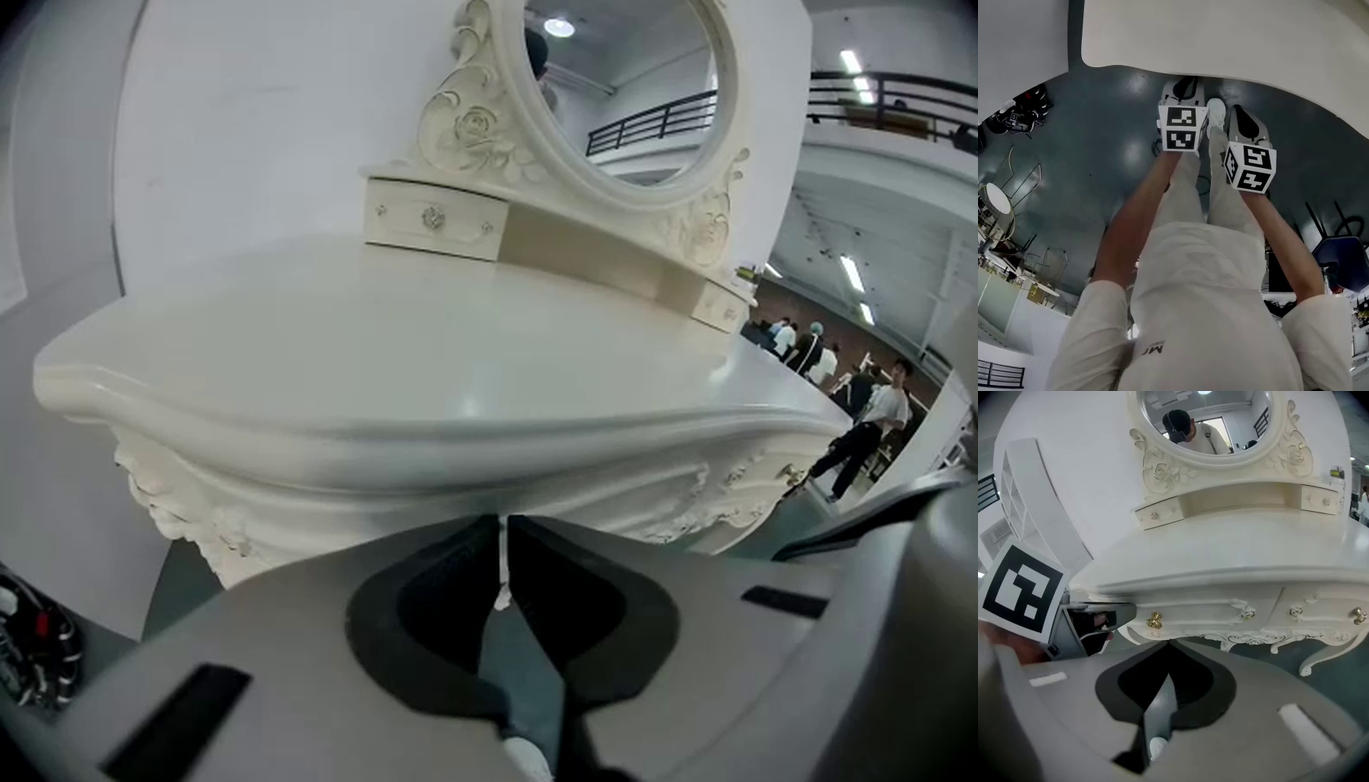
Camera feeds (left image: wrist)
[request] Pixel (712, 413) or the small top drawers at pixel (435, 215): which one is farther away from the camera?
[reply] the small top drawers at pixel (435, 215)
[request] Camera distance of pixel (438, 524)?
[reply] about 95 millimetres
[request] Checking: how far is pixel (720, 204) from my camera right now?
[reply] about 376 millimetres
[request] Compare the depth of pixel (453, 399) and pixel (421, 324). Which is farther?
[reply] pixel (421, 324)
[request] quick check: pixel (529, 236) or pixel (590, 227) closer to cam?
[reply] pixel (590, 227)
[request] Report the point-to-point distance between pixel (712, 413) and the small top drawers at pixel (435, 215).
[reply] about 320 millimetres
